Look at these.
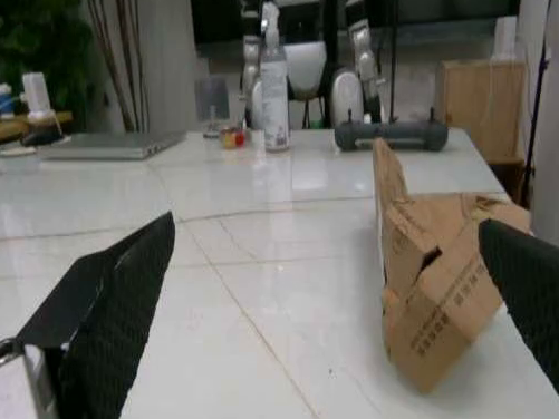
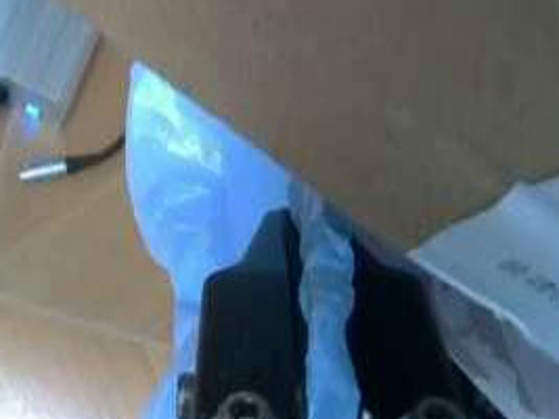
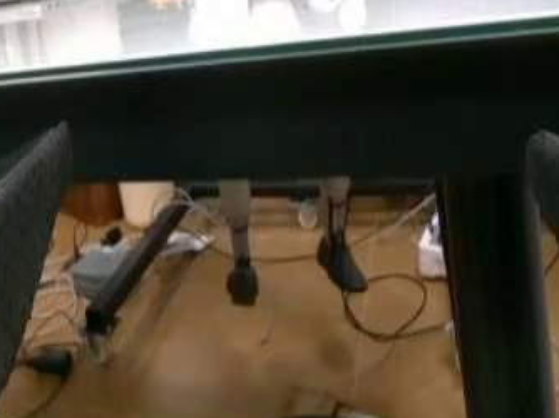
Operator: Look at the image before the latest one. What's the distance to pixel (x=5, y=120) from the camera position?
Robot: It's roughly 77.3 centimetres from the lens.
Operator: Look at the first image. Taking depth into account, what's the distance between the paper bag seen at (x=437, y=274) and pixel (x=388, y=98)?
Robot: My estimate is 218.2 centimetres.
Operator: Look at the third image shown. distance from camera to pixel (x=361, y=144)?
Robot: That's 22.1 centimetres.
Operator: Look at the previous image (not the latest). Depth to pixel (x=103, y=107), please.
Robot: It's roughly 79.7 centimetres from the lens.
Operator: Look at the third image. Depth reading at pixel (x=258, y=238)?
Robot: It's about 198.7 centimetres away.
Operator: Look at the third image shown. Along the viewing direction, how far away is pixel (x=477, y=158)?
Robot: 21.4 centimetres from the camera.
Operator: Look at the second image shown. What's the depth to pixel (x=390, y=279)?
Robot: Around 12.0 centimetres.
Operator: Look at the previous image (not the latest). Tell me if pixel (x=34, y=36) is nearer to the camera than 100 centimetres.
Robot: yes
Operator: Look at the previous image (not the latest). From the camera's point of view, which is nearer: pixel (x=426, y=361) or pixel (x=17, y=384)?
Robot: That's pixel (x=426, y=361).
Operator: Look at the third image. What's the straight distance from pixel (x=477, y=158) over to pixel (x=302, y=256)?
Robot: Roughly 164.1 centimetres.
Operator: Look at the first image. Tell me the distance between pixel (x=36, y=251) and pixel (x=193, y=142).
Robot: Estimated: 49.6 centimetres.
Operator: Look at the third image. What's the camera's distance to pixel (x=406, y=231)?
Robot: 191.9 centimetres or so.
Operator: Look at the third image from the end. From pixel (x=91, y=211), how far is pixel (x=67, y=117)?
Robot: I'd say 162.4 centimetres.
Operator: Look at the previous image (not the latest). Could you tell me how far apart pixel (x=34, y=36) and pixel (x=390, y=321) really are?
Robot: 73.6 centimetres
